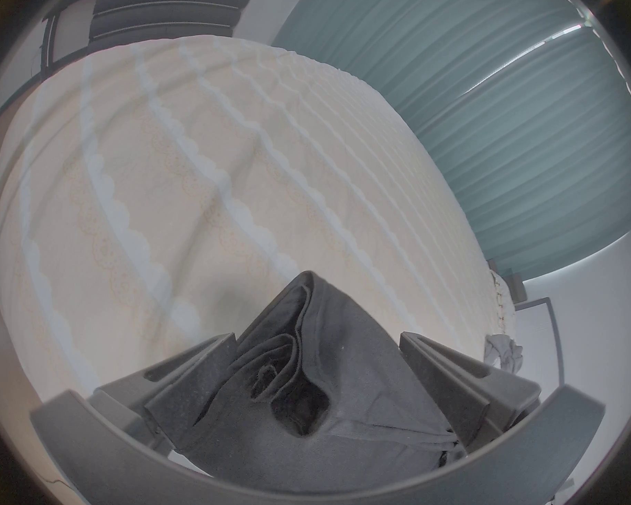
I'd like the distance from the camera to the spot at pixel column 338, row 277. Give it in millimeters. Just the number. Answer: 166
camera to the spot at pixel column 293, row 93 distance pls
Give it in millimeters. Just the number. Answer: 239
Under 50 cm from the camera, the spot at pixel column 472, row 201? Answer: no
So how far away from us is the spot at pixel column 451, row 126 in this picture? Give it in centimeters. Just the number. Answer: 90.4
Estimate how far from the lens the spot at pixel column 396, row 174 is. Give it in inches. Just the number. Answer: 13.9
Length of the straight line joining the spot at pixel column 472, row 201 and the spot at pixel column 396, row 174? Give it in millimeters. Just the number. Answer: 1323
